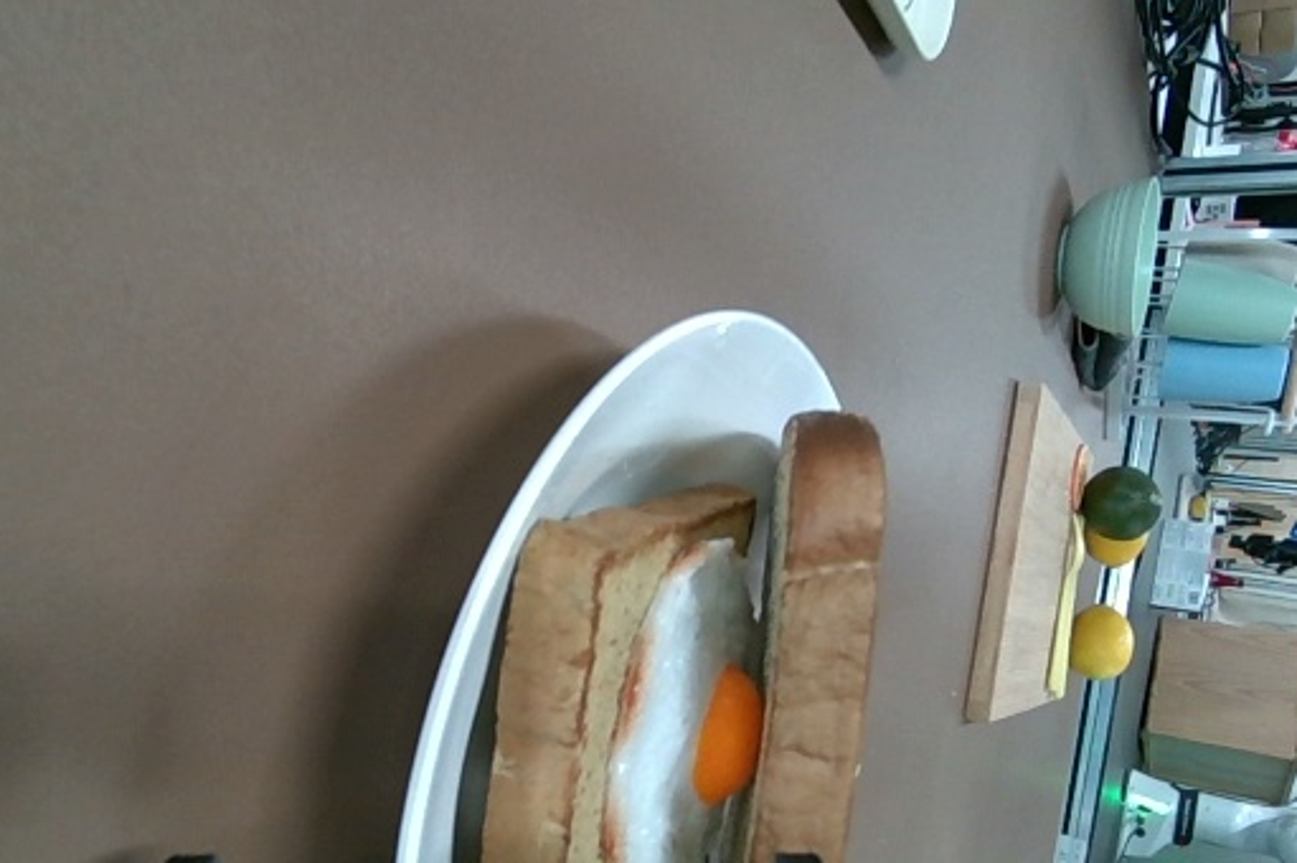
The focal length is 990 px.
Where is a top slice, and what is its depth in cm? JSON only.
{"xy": [808, 727], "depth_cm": 20.0}
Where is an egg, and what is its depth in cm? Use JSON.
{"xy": [684, 727], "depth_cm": 21.4}
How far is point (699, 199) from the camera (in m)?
0.276
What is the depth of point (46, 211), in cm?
13.1
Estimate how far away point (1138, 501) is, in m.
0.862
